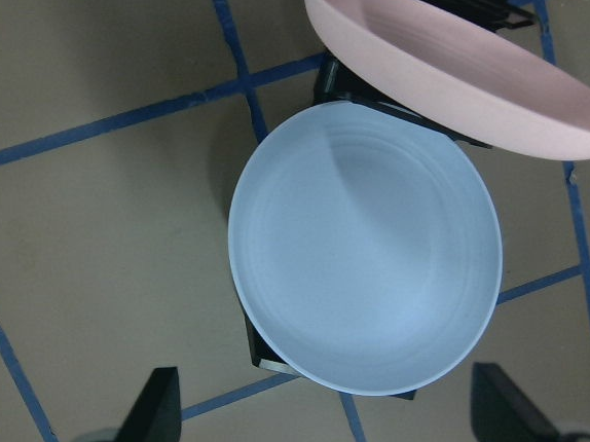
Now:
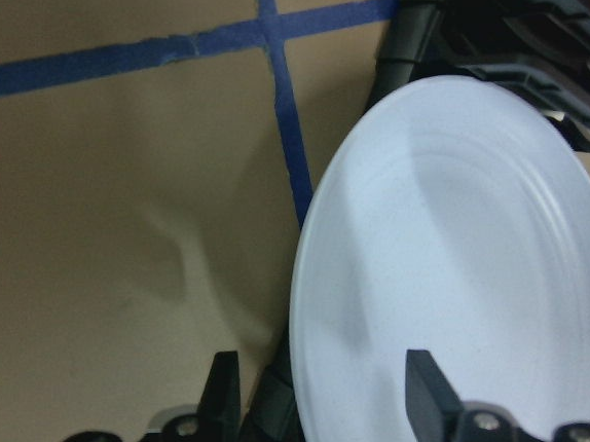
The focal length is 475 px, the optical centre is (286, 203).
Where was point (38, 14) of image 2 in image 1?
[131, 91]
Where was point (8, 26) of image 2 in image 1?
[119, 98]
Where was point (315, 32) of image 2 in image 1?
[272, 80]
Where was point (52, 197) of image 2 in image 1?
[142, 175]
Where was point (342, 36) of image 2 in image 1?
[290, 80]
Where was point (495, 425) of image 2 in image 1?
on the gripper
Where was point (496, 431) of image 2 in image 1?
on the gripper
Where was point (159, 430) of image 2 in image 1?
on the gripper
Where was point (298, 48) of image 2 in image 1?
[263, 90]
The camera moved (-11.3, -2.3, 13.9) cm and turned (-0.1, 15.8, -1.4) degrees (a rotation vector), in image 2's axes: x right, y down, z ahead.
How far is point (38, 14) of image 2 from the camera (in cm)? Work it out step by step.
Match in image 1: (131, 91)
Lens distortion: small
Without the rotation = (131, 91) rotated by (0.1, -15.8, 1.4) degrees = (-30, 68)
Shift in x = -30 − 38 = -68 px
Pixels from centre = -30 − 286 = -316 px
Depth = (focal length × move right − pixels from centre × move ahead) ÷ shift = (475 × (-11.3) − (-316) × 13.9) ÷ (-68) = (-5367.5 − (-4392.4)) ÷ (-68) = -975.1 ÷ (-68) = 14.3 cm
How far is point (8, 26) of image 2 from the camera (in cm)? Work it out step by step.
Match in image 1: (119, 98)
Lens distortion: small
Without the rotation = (119, 98) rotated by (0.1, -15.8, 1.4) degrees = (-46, 75)
Shift in x = -46 − 8 = -54 px
Pixels from centre = -46 − 286 = -332 px
Depth = (focal length × move right − pixels from centre × move ahead) ÷ shift = (475 × (-11.3) − (-332) × 13.9) ÷ (-54) = (-5367.5 − (-4614.8)) ÷ (-54) = -752.7 ÷ (-54) = 13.9 cm
